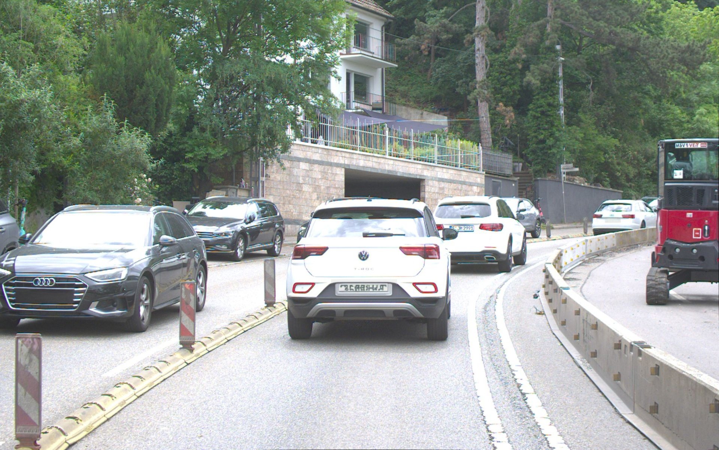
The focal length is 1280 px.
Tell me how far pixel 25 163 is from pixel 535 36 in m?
48.8

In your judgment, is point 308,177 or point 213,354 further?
point 308,177

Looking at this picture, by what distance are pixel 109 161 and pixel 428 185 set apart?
30.0m

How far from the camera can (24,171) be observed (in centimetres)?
2478

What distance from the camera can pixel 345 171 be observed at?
47007mm

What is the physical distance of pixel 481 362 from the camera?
1253 centimetres

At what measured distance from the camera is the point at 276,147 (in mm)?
40500

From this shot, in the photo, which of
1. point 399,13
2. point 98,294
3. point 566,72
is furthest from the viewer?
point 399,13

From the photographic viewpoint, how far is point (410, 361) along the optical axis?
1251 centimetres

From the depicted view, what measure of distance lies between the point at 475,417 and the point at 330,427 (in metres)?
1.15

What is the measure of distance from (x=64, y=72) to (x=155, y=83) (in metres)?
2.56

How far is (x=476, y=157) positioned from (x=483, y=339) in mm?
44583

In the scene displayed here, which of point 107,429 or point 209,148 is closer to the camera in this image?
point 107,429

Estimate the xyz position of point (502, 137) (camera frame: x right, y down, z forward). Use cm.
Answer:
(730, -414, 6440)

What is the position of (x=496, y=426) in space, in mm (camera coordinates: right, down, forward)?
(959, 1411, 8837)

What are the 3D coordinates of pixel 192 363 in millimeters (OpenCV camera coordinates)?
(-1522, 1314, 11876)

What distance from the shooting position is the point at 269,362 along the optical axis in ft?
40.8

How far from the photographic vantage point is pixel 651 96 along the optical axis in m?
72.1

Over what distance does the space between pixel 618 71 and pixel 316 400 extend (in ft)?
201

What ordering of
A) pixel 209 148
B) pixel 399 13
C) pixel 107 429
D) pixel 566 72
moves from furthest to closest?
pixel 399 13 → pixel 566 72 → pixel 209 148 → pixel 107 429

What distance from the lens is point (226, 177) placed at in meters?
40.6

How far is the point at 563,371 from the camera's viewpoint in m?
11.8
